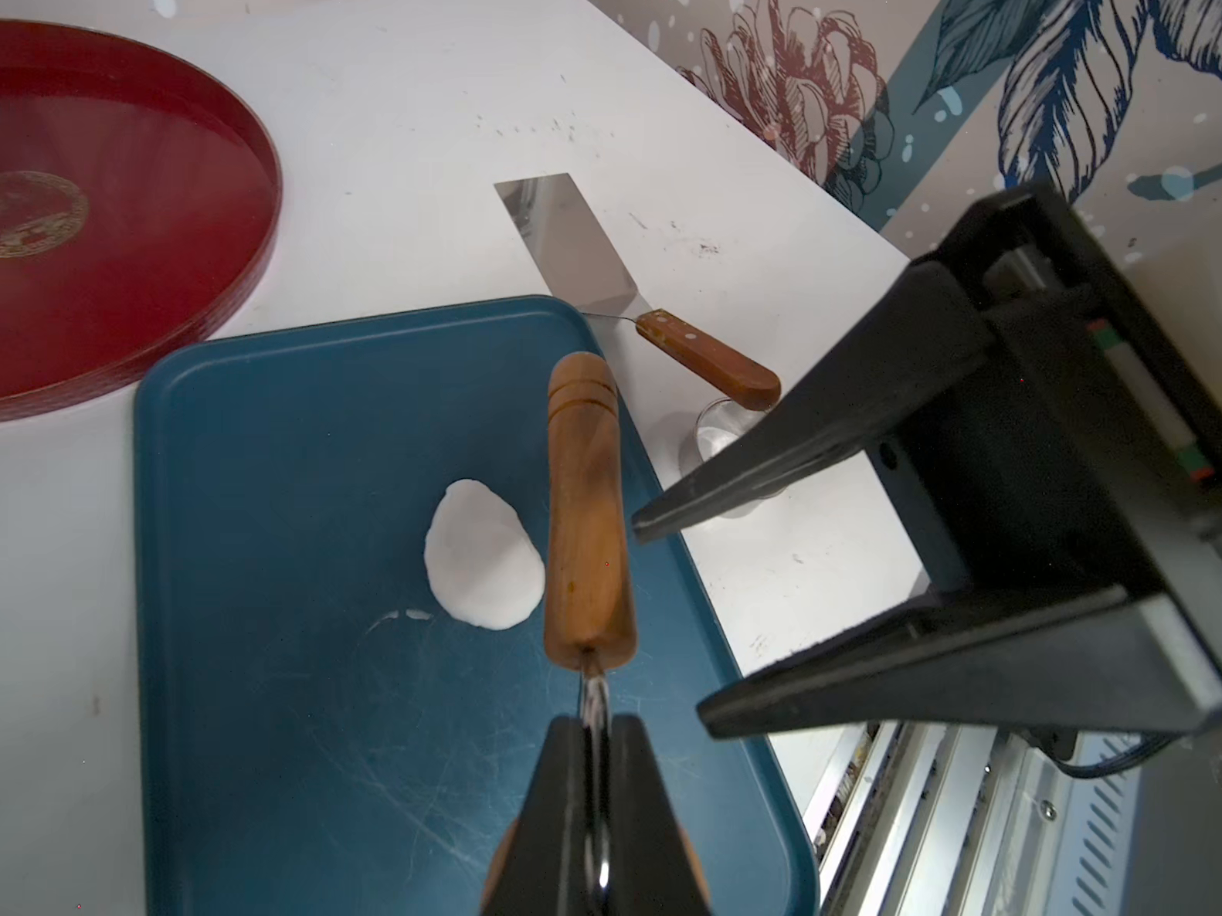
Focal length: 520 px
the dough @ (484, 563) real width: 5.5 centimetres.
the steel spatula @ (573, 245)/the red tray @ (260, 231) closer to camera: The red tray.
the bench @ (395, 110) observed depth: 45.2 centimetres.
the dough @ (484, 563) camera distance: 27.8 centimetres.
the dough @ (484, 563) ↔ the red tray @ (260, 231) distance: 27.3 centimetres.
